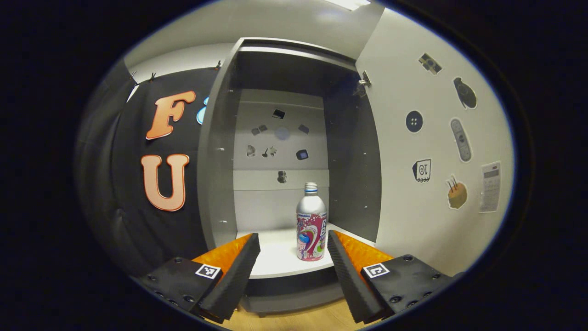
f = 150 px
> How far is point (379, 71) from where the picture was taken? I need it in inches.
9.8
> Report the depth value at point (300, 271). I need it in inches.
8.7
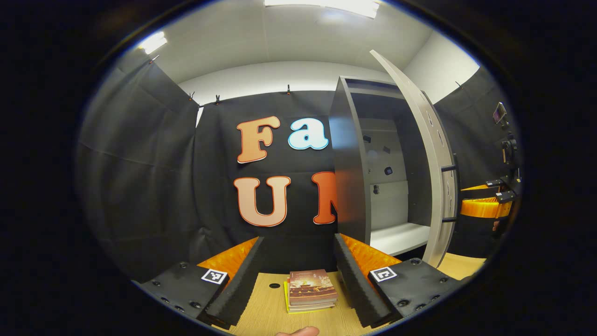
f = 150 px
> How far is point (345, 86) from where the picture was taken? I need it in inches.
16.8
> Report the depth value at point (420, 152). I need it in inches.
19.4
